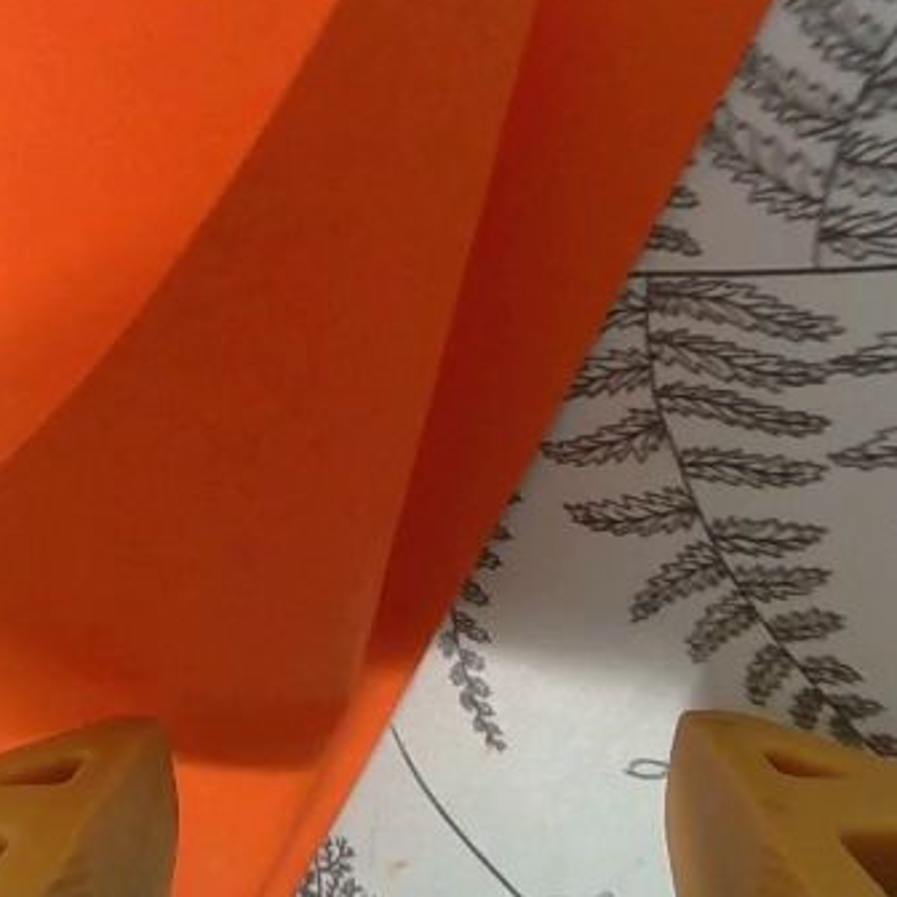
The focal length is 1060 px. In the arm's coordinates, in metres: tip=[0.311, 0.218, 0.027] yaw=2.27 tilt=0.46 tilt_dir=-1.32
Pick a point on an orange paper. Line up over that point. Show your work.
Orange paper: at (286, 185)
Going straight down, the gripper lands at: (474, 697)
Error right in the picture ≈ -0.009 m
Error up in the picture ≈ 0.051 m
Picture right, in the arm's axes = (cos(yaw), sin(yaw)) = (cos(2.27), sin(2.27)) = (-0.644, 0.765)
Picture up, in the arm's axes = (-sin(yaw), cos(yaw)) = (-0.765, -0.644)
Move = error right · picture right + error up · picture up = -0.009 · (-0.644, 0.765) + 0.051 · (-0.765, -0.644) = (-0.033, -0.040) m
New position = tip + move = (0.311, 0.218) + (-0.033, -0.040) = (0.278, 0.178) m
Length of the move = √((-0.033)² + (-0.040)²) = 0.052 m
Lined up to begin with (within 0.02 m)? 0.052 ≥ 0.02, so no
